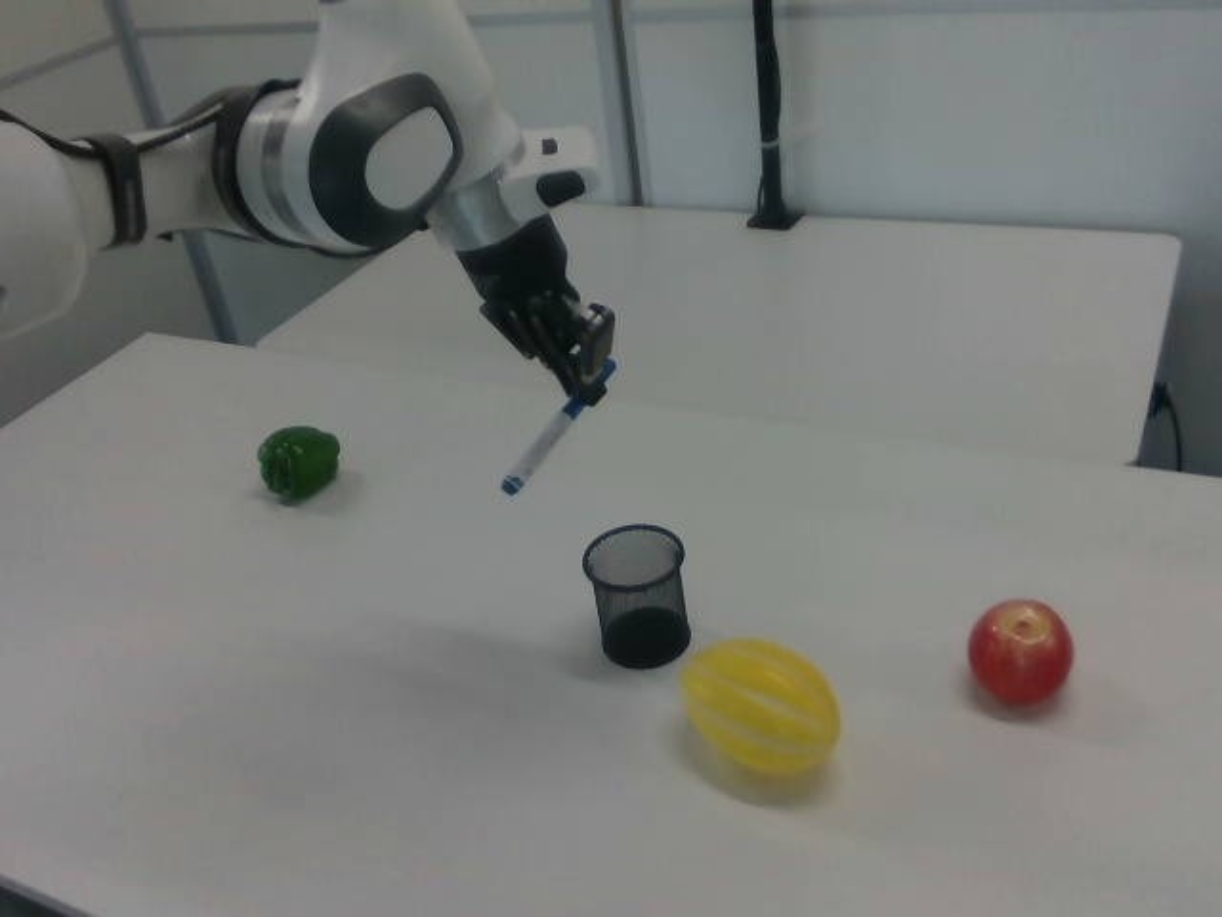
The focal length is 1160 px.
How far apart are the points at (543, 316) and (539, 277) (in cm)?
4.1
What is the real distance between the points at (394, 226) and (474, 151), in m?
0.090
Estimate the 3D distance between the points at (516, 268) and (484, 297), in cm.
4.4
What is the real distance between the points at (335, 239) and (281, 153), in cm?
5.8
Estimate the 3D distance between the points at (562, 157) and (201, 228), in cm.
24.2
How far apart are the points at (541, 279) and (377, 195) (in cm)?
17.2
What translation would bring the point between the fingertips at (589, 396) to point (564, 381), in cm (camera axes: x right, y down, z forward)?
-2.0, -1.2, -1.4
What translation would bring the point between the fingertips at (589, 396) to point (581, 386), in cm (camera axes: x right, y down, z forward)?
-0.6, -0.6, -2.8
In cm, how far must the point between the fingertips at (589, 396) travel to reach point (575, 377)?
3.8
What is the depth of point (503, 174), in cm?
77.8
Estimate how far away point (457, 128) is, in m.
0.744
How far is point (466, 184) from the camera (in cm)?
77.4
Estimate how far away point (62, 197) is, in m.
0.554
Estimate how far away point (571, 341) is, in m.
0.894
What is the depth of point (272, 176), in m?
0.701
